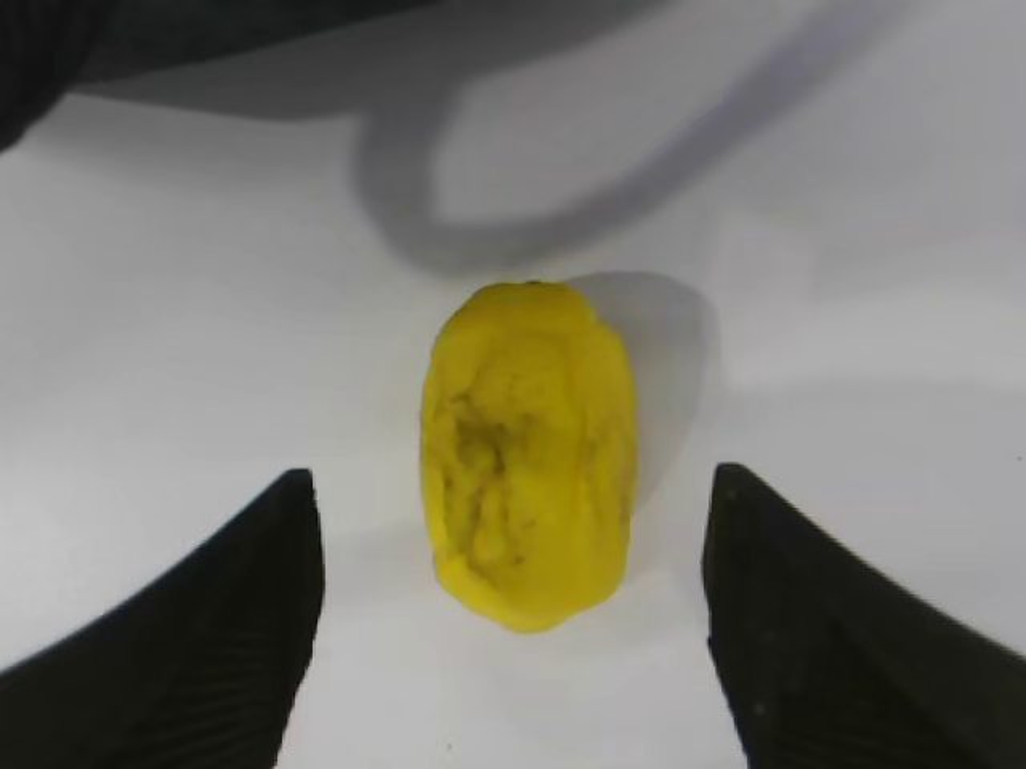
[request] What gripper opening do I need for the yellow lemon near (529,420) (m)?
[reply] 0.042 meters
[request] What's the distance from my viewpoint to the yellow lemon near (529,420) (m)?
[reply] 0.145 meters
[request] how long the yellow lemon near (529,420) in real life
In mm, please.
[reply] 67 millimeters
